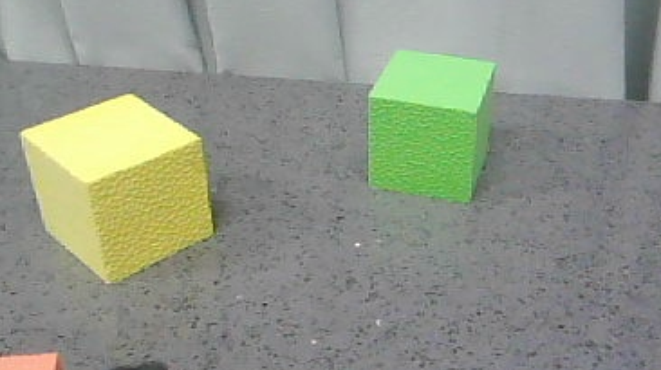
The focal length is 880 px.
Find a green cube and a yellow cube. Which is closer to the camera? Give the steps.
Green cube: pixel (430, 103), depth ~ 47.4 cm
Yellow cube: pixel (116, 170), depth ~ 40.7 cm
Depths: 40.7 < 47.4
Closer to the camera: yellow cube
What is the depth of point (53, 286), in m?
0.430
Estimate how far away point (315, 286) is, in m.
0.441
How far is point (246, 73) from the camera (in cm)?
61.4
